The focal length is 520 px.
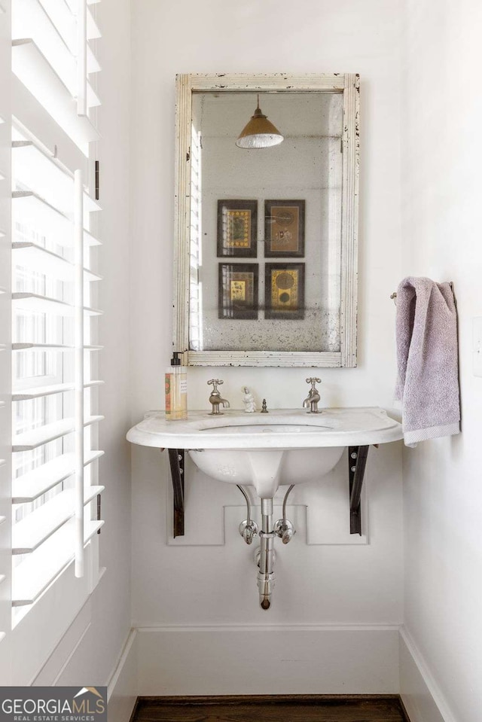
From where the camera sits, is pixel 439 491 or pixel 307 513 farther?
pixel 307 513

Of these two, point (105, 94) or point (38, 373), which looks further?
point (105, 94)

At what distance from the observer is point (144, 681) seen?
1584mm

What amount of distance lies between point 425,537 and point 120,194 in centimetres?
127

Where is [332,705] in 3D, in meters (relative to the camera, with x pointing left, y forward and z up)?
(-0.27, 1.54, -1.02)

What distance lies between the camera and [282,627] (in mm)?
1598

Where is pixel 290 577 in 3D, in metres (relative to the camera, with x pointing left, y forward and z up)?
(-0.15, 1.61, -0.67)

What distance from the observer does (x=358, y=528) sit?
1.56m

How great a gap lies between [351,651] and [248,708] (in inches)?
13.6

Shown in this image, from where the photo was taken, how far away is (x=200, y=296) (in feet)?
5.26

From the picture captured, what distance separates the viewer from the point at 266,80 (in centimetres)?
159

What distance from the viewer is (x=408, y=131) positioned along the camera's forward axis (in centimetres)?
153

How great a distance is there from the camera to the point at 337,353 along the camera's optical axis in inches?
62.7

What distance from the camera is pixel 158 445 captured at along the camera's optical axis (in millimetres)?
1206

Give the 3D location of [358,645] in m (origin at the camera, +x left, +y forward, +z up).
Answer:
(-0.36, 1.58, -0.86)

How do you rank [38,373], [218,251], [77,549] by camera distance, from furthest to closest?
[218,251], [38,373], [77,549]

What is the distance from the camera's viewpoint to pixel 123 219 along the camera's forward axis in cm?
155

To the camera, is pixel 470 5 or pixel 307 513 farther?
pixel 307 513

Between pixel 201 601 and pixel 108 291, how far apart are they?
0.98 metres

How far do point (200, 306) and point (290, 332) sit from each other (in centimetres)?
29

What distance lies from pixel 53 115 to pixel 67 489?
0.68 meters

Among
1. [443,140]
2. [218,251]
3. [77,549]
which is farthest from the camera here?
[218,251]

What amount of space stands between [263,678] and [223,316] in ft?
3.62
